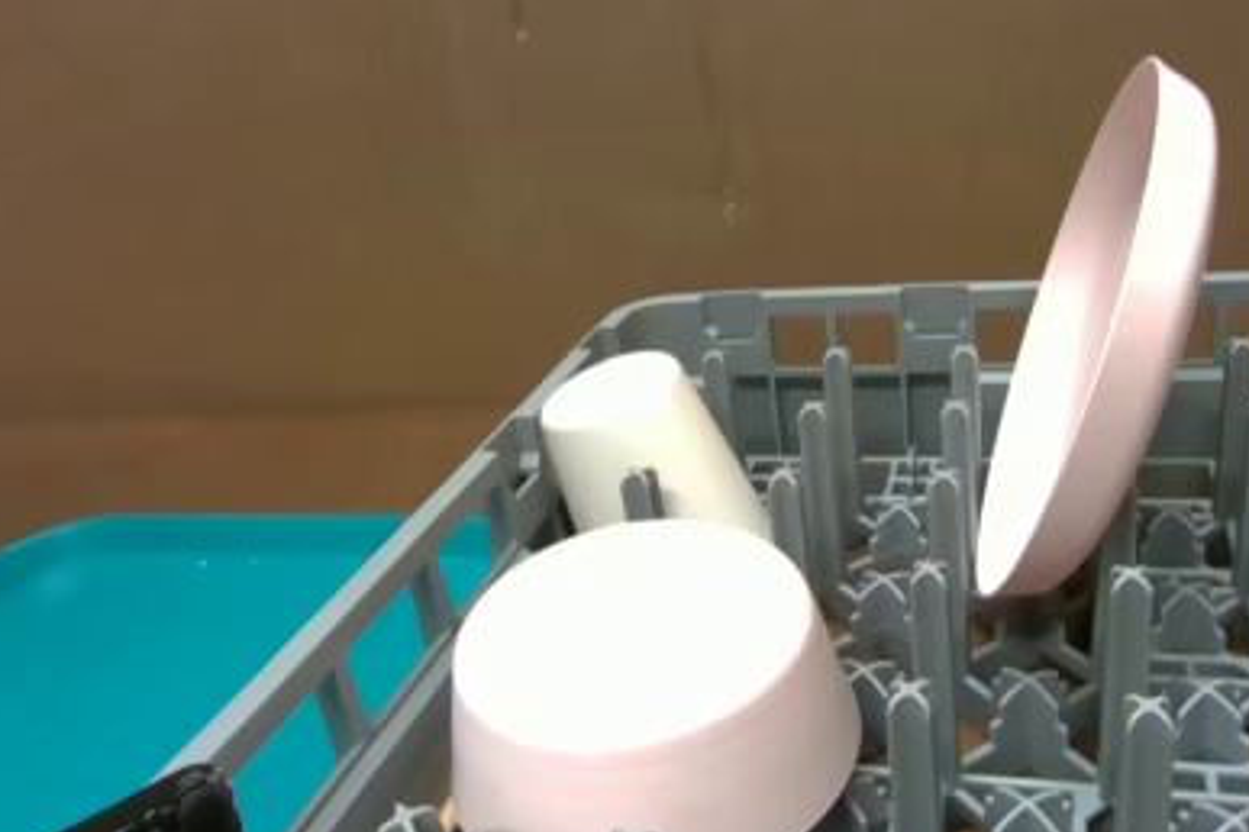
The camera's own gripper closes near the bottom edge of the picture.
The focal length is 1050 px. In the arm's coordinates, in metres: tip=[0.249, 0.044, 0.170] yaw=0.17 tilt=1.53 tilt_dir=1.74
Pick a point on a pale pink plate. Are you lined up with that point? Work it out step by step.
Pale pink plate: at (1131, 301)
Spot straight below the gripper: below the image
Error right in the image ≈ 0.092 m
Error up in the image ≈ 0.175 m
Image right, in the arm's axes = (cos(yaw), sin(yaw)) = (cos(0.17), sin(0.17)) = (0.986, 0.169)
Image up, in the arm's axes = (-sin(yaw), cos(yaw)) = (-0.169, 0.986)
Move = error right * image right + error up * image up = 0.092 * (0.986, 0.169) + 0.175 * (-0.169, 0.986) = (0.061, 0.188) m
Goal = tip + move = (0.249, 0.044) + (0.061, 0.188) = (0.310, 0.232) m
Distance to move = sqrt(0.061^2 + 0.188^2) = 0.198 m
Lined up (within 0.02 m)? 0.198 >= 0.02, so no
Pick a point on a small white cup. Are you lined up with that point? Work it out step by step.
Small white cup: at (624, 417)
Spot straight below the gripper: below the image
Error right in the image ≈ -0.052 m
Error up in the image ≈ 0.268 m
Image right, in the arm's axes = (cos(yaw), sin(yaw)) = (cos(0.17), sin(0.17)) = (0.986, 0.169)
Image up, in the arm's axes = (-sin(yaw), cos(yaw)) = (-0.169, 0.986)
Move = error right * image right + error up * image up = -0.052 * (0.986, 0.169) + 0.268 * (-0.169, 0.986) = (-0.097, 0.255) m
Goal = tip + move = (0.249, 0.044) + (-0.097, 0.255) = (0.152, 0.299) m
Distance to move = sqrt((-0.097)^2 + 0.255^2) = 0.273 m
Lined up (within 0.02 m)? 0.273 >= 0.02, so no
